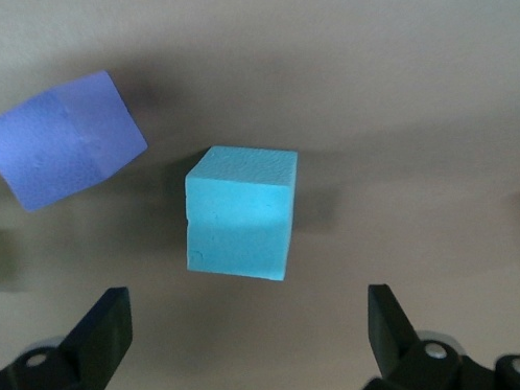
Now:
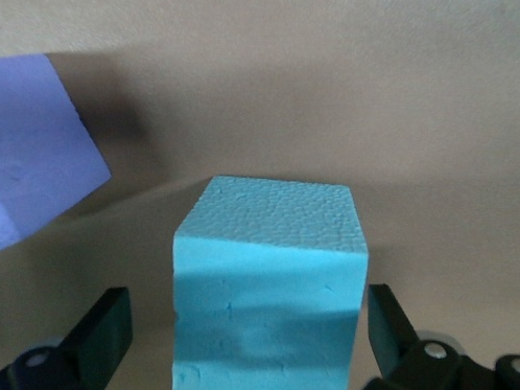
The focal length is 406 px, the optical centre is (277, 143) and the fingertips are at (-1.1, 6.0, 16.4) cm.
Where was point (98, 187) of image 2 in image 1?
[140, 153]
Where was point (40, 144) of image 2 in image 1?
[108, 127]
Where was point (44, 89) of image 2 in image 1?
[107, 93]
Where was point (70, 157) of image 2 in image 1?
[124, 135]
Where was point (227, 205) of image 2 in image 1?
[217, 162]
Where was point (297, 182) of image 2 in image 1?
[264, 149]
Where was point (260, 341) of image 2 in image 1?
[234, 236]
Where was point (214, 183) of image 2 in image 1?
[211, 150]
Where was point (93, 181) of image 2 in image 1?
[137, 149]
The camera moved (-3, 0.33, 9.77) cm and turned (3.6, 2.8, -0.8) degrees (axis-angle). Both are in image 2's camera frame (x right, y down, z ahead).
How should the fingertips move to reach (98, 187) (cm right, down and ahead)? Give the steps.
In image 1: (140, 153)
Lens distortion: small
Without the rotation = (140, 153) rotated by (-3.6, -2.8, 0.8) degrees = (117, 177)
Parallax in x = 117 - 98 = 19 px
Pixels from centre = 117 - 277 = -160 px
Depth = (focal length * move right - pixels from centre * move ahead) / parallax = (406 * (-3) - (-160) * 9.77) / 19 = (-1218 - (-1563.2)) / 19 = 345.2 / 19 = 18.2 cm
Right of the camera = (x - centre x) * depth / focal length = (98 - 277) * 18.2 / 406 = -8.0 cm
Down from the camera = (y - centre y) * depth / focal length = (187 - 143) * 18.2 / 406 = 2.0 cm
From the fingertips = (right, down, depth) - fingertips = (-8.0, 2.0, 18.2) - (-1.1, 6.0, 16.4) = (-6.9, -4.0, 1.8) cm
Between the fingers? no
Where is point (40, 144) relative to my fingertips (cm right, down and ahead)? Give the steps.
In image 1: (108, 127)
Lens distortion: small
Without the rotation = (108, 127) rotated by (-3.6, -2.8, 0.8) degrees = (84, 150)
Parallax in x = 84 - 40 = 44 px
Pixels from centre = 84 - 277 = -193 px
Depth = (focal length * move right - pixels from centre * move ahead) / parallax = (406 * (-3) - (-193) * 9.77) / 44 = (-1218 - (-1885.61)) / 44 = 667.61 / 44 = 15.2 cm
Right of the camera = (x - centre x) * depth / focal length = (40 - 277) * 15.2 / 406 = -8.9 cm
Down from the camera = (y - centre y) * depth / focal length = (144 - 143) * 15.2 / 406 = 0.0 cm
From the fingertips = (right, down, depth) - fingertips = (-8.9, 0.0, 15.2) - (-1.1, 6.0, 16.4) = (-7.8, -6.0, -1.2) cm
Between the fingers? no
